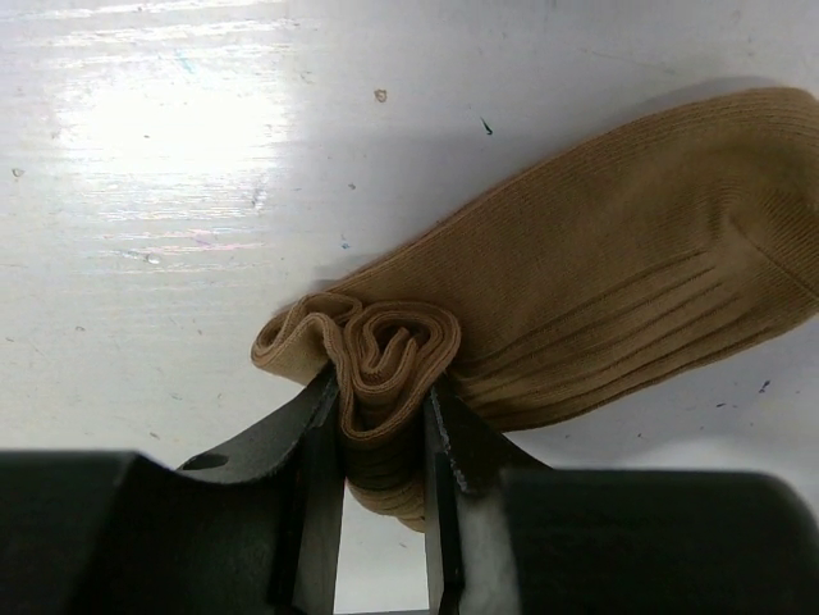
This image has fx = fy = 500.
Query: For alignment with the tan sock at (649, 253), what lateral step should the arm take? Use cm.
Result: Right: 7.0 cm.
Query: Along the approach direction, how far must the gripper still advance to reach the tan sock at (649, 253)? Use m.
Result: 0.015 m.
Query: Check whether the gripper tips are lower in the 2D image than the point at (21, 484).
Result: No.
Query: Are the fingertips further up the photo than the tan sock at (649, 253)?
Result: No.
